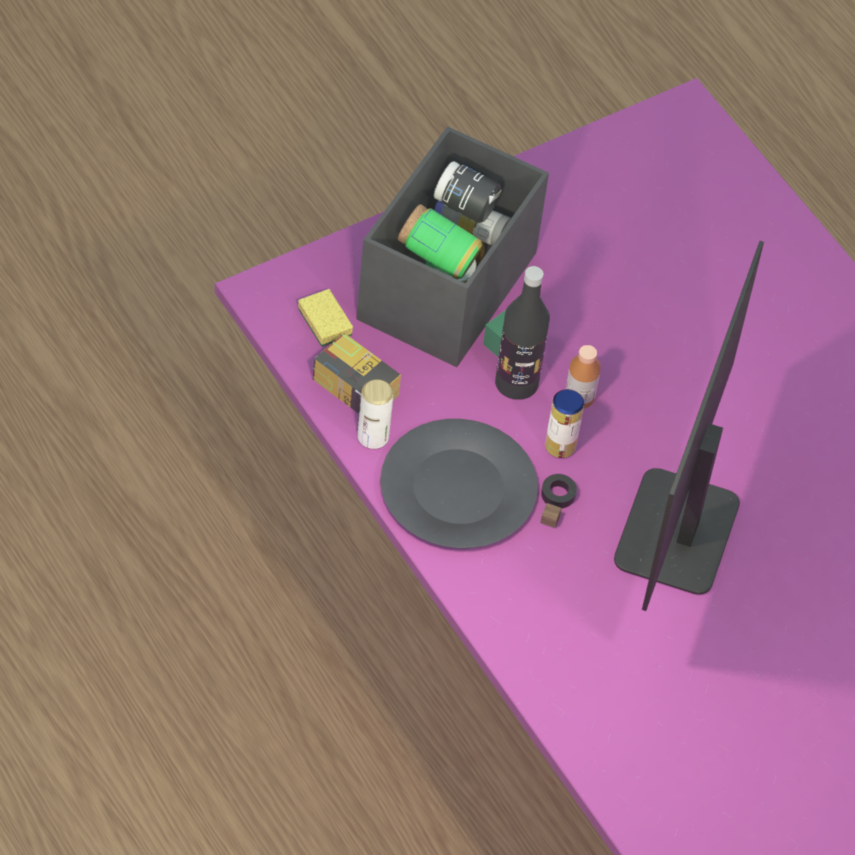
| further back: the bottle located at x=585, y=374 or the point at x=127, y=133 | the point at x=127, y=133 |
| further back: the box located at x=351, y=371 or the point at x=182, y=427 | the point at x=182, y=427 |
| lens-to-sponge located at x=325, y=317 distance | 5.4 meters |
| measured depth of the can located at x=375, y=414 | 5.2 meters |
